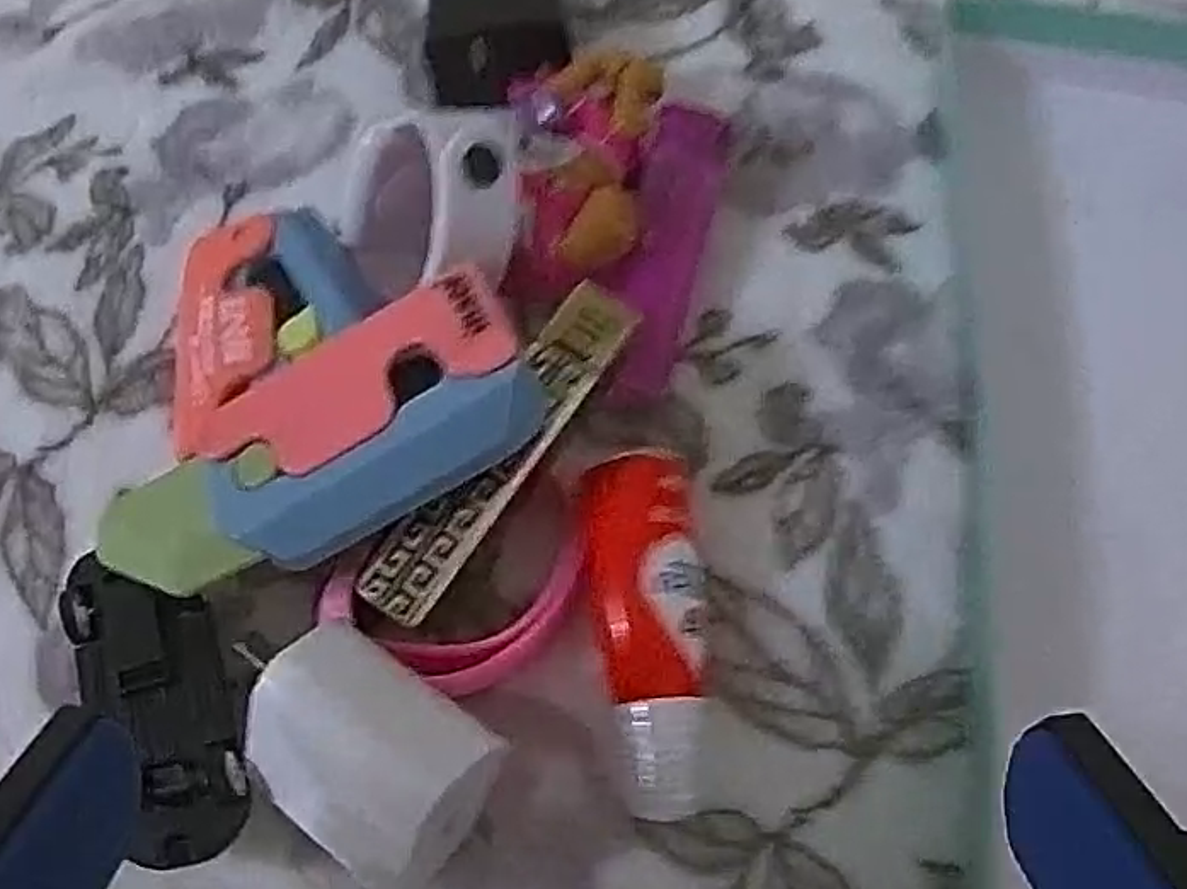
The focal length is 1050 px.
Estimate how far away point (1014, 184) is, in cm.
26.9
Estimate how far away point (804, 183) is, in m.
0.279
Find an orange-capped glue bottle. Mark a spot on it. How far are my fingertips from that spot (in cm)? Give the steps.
Where the fingertips would meet: pixel (572, 697), depth ≈ 12.9 cm
Orange-capped glue bottle: pixel (634, 503), depth ≈ 21.5 cm
Forward = object depth − fingertip depth = 21.5 − 12.9 = 8.6 cm
Right of the fingertips ≈ 1.3 cm
Down from the fingertips ≈ -1.7 cm
Total distance = √(forward² + right² + down²) = √(8.6² + 1.3² + (-1.7)²) = 8.9 cm
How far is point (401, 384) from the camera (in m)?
0.204
